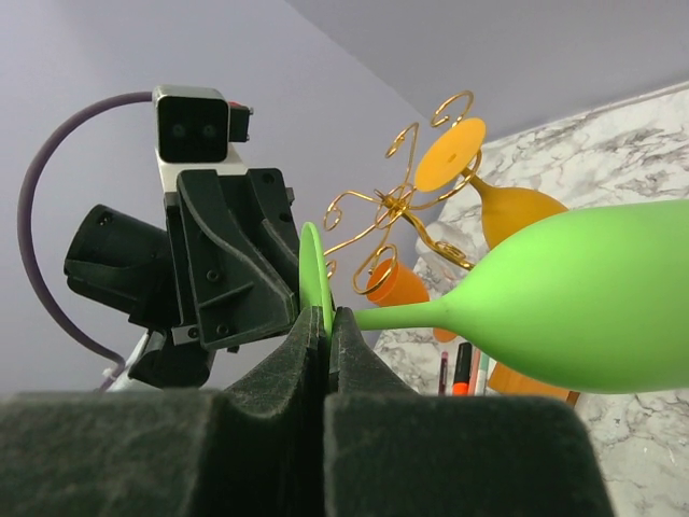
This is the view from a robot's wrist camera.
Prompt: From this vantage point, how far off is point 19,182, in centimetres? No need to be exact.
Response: 67 centimetres

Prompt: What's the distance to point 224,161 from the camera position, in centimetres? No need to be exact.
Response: 27 centimetres

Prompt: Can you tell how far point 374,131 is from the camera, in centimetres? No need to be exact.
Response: 96 centimetres

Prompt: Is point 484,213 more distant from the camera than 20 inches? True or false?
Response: false

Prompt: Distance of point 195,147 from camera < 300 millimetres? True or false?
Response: true

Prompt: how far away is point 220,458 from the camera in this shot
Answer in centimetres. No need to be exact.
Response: 4 centimetres

